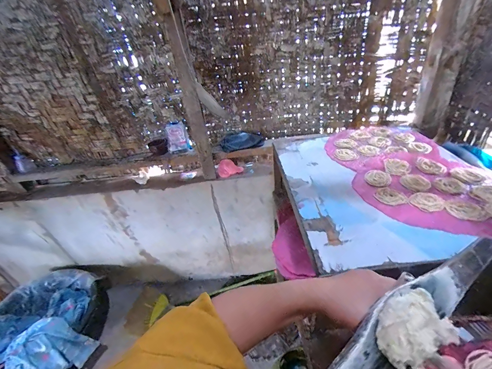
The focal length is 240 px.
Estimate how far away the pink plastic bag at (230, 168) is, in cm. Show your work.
Edge pixels: (216, 169), (243, 169)
Physical size ≈ 13.0 cm
Apparent size = 243 − 216 = 27 px
Depth = focal length × physical size / apparent size = 240 × 13.0 / 27 = 115.6 cm
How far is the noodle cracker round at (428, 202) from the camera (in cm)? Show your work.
Edge pixels: (408, 201), (444, 203)
Physical size ≈ 8.8 cm
Apparent size = √((444 − 408)² + (203 − 201)²) = 36 px
Depth = focal length × physical size / apparent size = 240 × 8.8 / 36 = 58.7 cm
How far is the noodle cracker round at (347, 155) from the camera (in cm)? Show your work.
Edge pixels: (334, 154), (357, 154)
Physical size ≈ 7.9 cm
Apparent size = 357 − 334 = 23 px
Depth = focal length × physical size / apparent size = 240 × 7.9 / 23 = 82.4 cm
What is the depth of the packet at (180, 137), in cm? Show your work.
Edge pixels: (175, 122), (180, 151)
Physical size ≈ 14.0 cm
Apparent size = √((180 − 175)² + (151 − 122)²) = 29 px
Depth = focal length × physical size / apparent size = 240 × 14.0 / 29 = 115.9 cm
